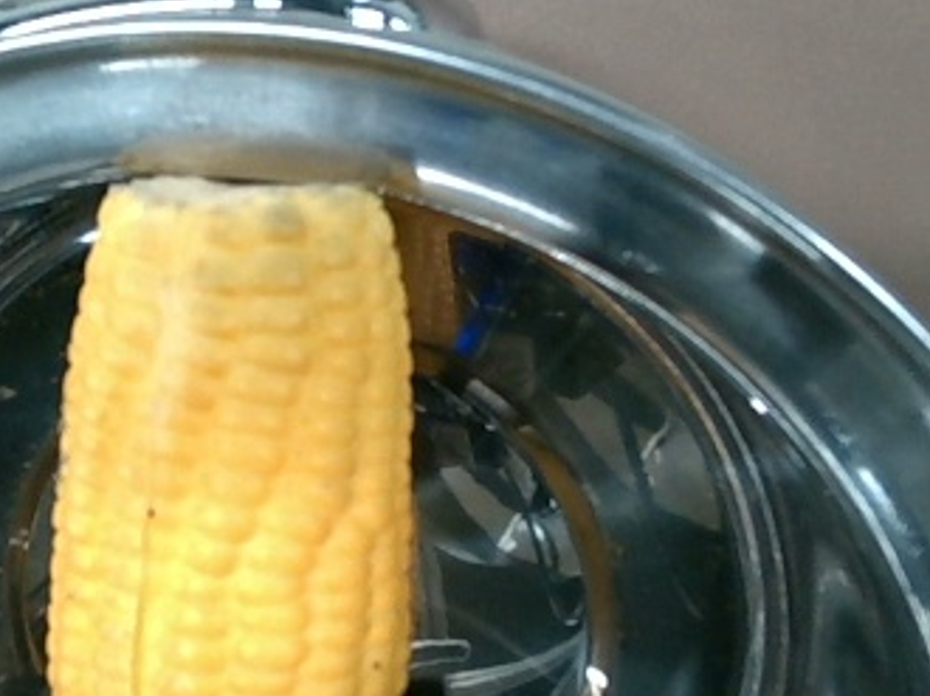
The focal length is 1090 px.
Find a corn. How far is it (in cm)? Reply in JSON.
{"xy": [235, 564], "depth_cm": 13.6}
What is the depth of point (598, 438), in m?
0.202
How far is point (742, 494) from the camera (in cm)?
18.1
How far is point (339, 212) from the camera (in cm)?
13.4
